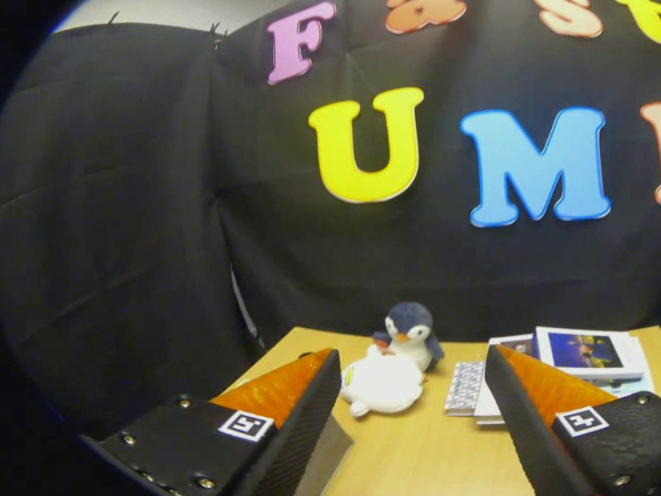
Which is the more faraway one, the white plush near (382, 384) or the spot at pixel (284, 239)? The spot at pixel (284, 239)
